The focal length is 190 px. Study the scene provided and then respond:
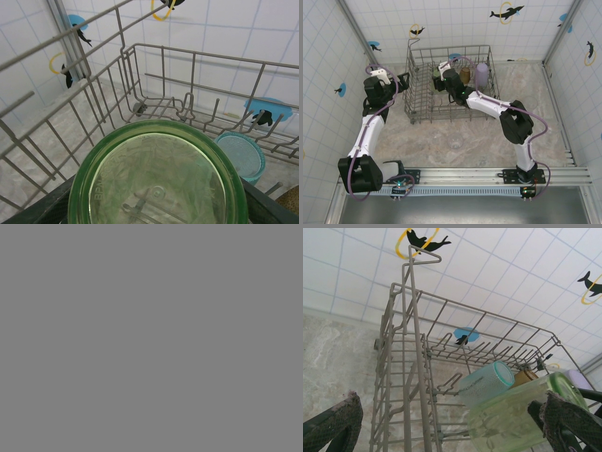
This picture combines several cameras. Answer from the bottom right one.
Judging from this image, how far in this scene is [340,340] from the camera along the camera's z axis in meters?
0.419

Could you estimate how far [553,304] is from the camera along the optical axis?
581mm

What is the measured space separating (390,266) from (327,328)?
0.658ft

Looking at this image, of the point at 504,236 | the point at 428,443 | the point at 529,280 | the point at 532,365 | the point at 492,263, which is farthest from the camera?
the point at 532,365

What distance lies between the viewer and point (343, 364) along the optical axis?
0.385 metres

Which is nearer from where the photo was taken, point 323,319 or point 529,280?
point 323,319

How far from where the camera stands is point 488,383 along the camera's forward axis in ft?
1.169

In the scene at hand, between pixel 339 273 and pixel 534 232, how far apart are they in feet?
1.454

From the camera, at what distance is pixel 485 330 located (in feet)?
2.011

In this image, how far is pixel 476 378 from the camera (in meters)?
0.376

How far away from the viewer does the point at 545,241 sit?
17.28 inches

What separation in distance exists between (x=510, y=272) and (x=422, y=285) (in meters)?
0.225

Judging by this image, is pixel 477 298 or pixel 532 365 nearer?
pixel 477 298

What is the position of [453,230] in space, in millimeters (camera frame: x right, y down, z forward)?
(3, -227, 393)

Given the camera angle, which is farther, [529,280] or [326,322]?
[529,280]

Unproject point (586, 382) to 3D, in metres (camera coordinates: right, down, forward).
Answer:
(0.304, 0.096, 0.431)

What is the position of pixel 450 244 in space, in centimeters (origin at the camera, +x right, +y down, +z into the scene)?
(-0.4, -20.7, 41.1)

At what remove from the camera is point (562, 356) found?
2.601ft

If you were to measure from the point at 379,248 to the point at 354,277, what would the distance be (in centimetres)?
9.1

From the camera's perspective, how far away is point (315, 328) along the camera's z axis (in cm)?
41.3

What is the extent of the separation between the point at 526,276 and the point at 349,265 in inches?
16.81

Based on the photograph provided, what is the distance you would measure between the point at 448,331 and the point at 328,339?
316 mm

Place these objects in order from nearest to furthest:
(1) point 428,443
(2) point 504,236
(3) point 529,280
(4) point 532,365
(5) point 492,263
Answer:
(1) point 428,443 → (2) point 504,236 → (5) point 492,263 → (3) point 529,280 → (4) point 532,365
